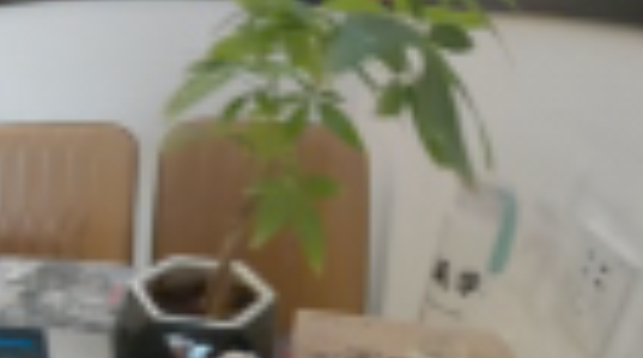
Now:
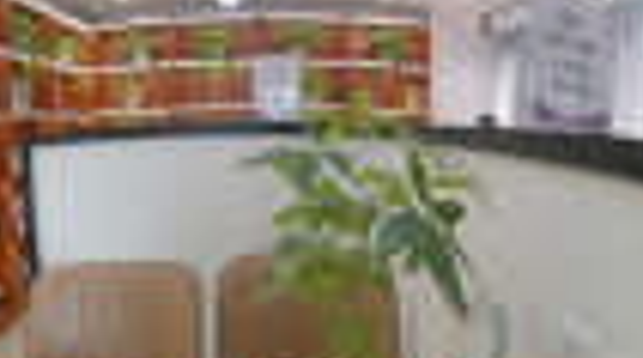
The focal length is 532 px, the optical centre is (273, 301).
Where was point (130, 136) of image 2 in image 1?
out of view
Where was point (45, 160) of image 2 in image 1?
out of view
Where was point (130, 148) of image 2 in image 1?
[86, 7]
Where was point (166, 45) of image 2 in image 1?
out of view
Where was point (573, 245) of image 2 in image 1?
[612, 125]
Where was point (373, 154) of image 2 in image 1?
hidden
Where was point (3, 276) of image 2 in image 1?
out of view
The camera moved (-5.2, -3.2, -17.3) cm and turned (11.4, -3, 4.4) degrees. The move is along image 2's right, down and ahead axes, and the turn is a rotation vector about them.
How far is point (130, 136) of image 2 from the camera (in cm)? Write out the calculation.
Match in image 1: out of view, so can't triangulate
Estimated depth ≈ 155.9 cm
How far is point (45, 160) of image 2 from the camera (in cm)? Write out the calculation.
Match in image 1: out of view, so can't triangulate
Estimated depth ≈ 157.7 cm
